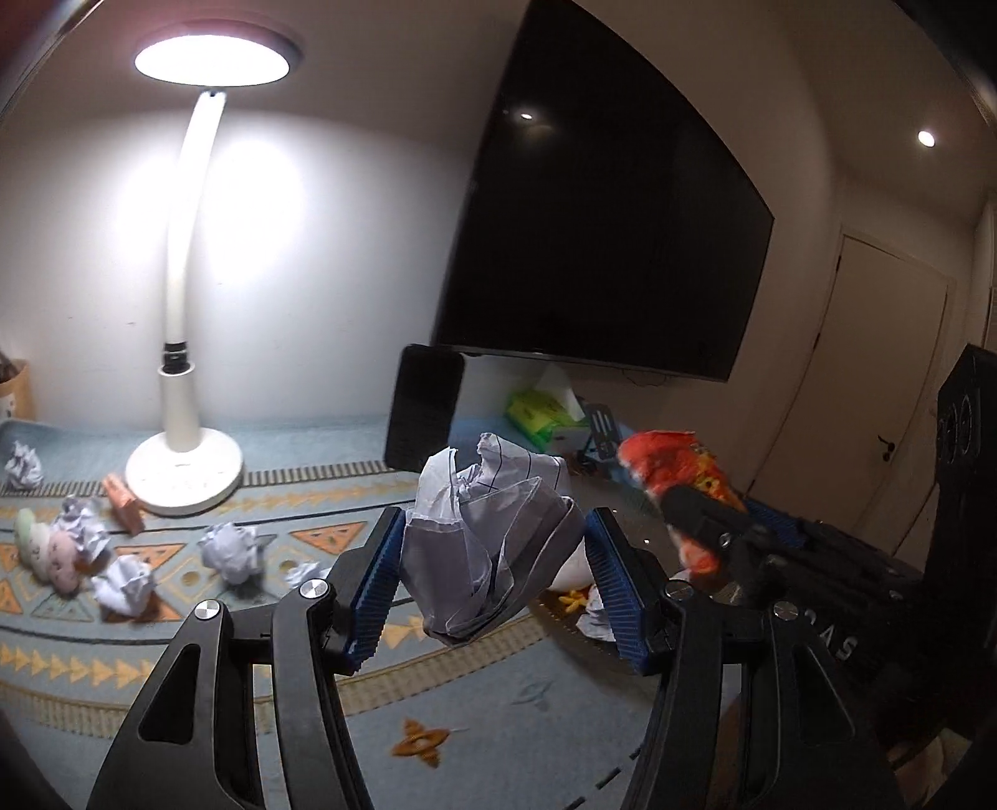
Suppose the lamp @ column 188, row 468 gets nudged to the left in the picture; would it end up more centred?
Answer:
No.
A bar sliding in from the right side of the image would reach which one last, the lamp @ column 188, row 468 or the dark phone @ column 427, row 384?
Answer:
The lamp.
